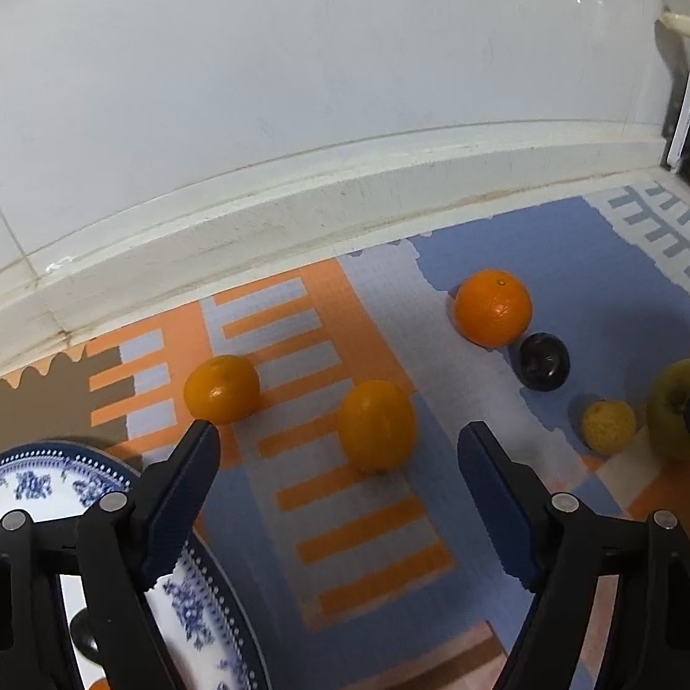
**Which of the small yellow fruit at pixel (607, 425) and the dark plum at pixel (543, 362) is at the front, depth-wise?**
The small yellow fruit is the nearer one.

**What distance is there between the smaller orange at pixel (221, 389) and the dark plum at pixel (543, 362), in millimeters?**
~143 millimeters

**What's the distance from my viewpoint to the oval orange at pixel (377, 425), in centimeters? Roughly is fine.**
14 centimeters.

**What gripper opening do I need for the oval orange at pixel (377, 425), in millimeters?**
Something like 31 millimeters.

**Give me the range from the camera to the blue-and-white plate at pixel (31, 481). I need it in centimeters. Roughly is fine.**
13 centimeters.

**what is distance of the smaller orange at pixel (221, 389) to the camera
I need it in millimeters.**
Maybe 155 millimeters.

